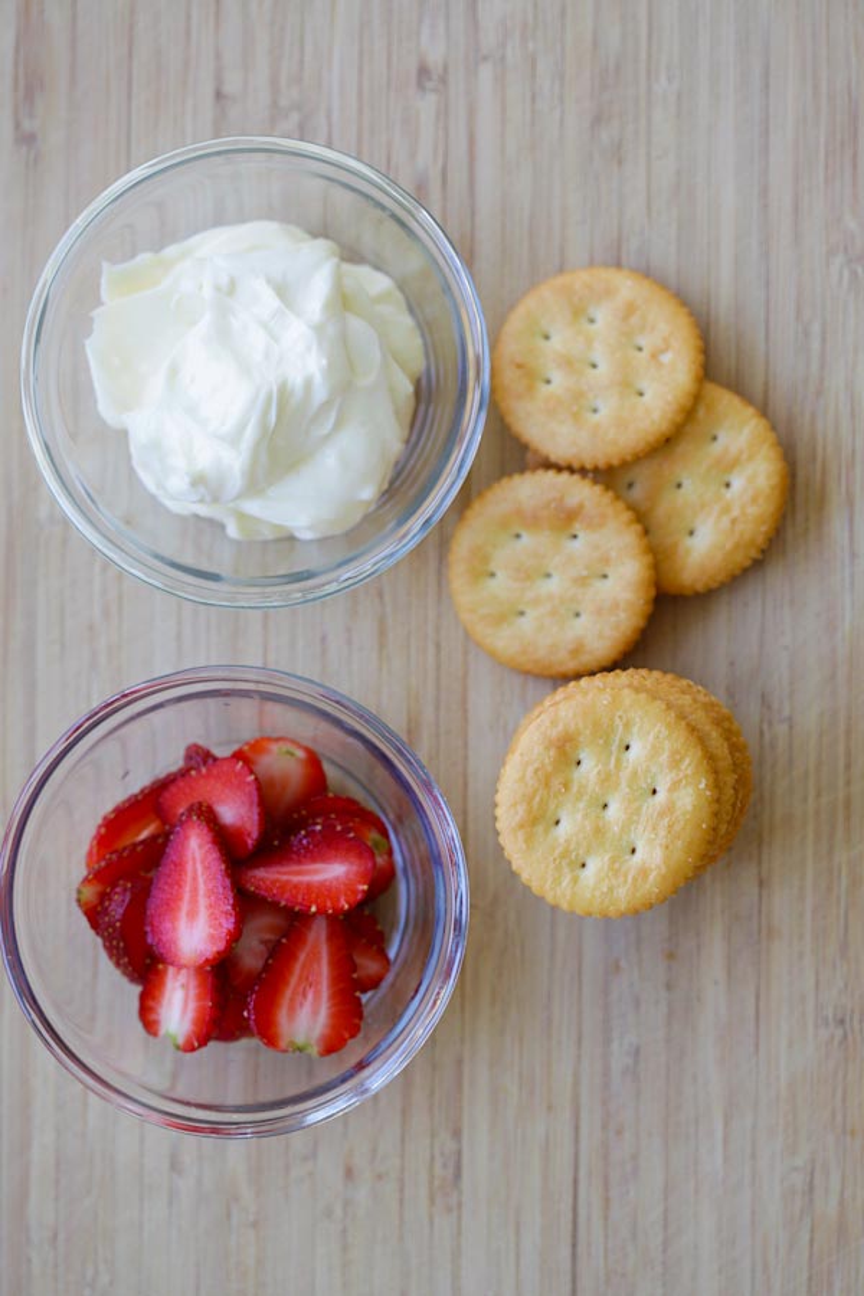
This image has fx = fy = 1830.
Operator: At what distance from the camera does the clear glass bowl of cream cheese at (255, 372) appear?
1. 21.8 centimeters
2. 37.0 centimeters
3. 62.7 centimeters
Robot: 2
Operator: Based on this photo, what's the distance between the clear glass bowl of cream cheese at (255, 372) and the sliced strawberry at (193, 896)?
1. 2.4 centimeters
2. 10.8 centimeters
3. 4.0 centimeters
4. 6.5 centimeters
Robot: 2
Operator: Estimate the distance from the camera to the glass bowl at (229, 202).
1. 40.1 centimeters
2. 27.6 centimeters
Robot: 1
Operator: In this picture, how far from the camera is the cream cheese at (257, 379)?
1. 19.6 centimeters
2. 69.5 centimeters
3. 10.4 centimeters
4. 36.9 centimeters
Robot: 4
